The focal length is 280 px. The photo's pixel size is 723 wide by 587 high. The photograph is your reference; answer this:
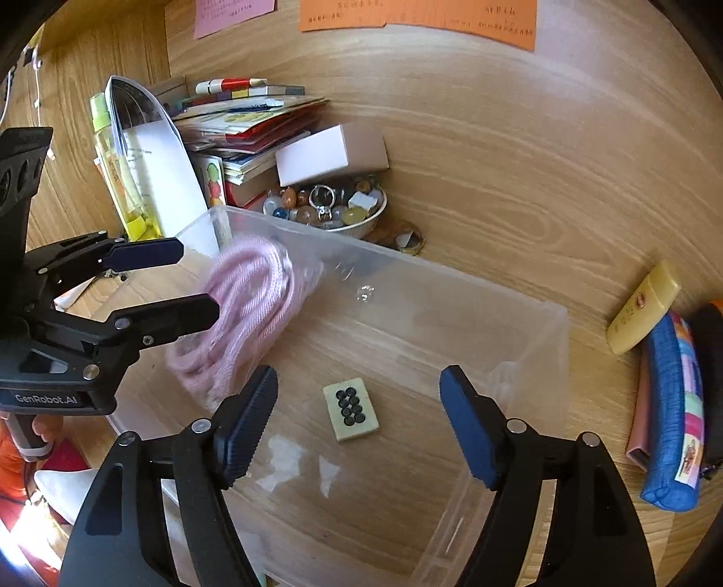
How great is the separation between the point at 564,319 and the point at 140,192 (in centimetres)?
42.6

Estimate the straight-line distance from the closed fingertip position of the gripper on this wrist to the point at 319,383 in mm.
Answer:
61

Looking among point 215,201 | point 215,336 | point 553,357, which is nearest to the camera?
point 553,357

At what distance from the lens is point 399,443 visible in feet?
0.504

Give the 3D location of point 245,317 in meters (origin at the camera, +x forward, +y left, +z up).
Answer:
(0.172, 0.073, -0.011)

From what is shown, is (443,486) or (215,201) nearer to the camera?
(443,486)

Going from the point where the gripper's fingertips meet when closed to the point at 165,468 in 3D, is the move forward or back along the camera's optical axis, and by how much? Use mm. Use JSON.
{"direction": "back", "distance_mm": 74}

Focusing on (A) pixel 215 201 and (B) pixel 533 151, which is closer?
(B) pixel 533 151

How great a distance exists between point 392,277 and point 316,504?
0.470ft

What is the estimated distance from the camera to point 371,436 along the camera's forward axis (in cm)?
15.7

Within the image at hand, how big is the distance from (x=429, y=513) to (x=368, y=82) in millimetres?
326

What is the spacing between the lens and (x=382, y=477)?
14.0cm

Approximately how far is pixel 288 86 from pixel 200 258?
0.656 feet

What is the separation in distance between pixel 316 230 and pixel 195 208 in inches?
5.79

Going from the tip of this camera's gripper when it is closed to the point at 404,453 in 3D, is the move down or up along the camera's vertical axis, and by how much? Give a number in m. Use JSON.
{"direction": "down", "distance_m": 0.056}

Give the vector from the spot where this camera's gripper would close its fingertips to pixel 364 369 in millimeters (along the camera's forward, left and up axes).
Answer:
(58, -4, -11)

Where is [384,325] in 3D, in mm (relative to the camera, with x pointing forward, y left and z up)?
(204, -20, -19)

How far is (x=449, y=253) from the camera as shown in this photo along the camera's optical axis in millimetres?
271

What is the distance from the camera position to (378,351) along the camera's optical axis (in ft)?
0.645

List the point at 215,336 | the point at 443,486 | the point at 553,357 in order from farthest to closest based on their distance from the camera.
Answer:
the point at 215,336 → the point at 443,486 → the point at 553,357

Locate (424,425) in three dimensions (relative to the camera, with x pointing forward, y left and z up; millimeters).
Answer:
(161, -42, -79)

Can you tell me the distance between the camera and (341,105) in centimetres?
21.9

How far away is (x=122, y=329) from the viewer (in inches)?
3.10

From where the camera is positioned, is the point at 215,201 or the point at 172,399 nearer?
the point at 172,399

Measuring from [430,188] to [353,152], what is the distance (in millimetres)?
88

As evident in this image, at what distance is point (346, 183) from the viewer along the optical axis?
0.224 meters

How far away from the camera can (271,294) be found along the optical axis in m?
0.177
